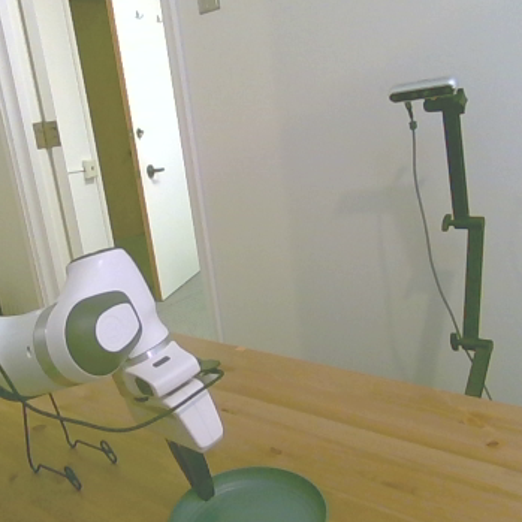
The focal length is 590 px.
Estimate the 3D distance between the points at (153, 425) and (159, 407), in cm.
5.6
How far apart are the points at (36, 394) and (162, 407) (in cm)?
14.9
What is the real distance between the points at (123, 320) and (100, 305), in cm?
3.3
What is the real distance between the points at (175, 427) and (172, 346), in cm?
9.6
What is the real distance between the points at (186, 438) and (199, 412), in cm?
4.6
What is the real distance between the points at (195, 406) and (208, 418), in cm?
2.2
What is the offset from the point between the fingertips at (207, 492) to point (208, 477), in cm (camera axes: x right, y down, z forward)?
0.2, -2.4, -1.1
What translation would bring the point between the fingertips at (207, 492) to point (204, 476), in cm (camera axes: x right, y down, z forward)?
-0.3, -2.7, -1.6
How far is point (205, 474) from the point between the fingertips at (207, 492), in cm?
3.2
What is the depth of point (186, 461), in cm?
75.2
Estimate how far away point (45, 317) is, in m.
0.629
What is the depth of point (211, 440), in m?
0.672
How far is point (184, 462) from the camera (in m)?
0.759
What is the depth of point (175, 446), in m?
0.759
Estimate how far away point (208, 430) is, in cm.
67.1
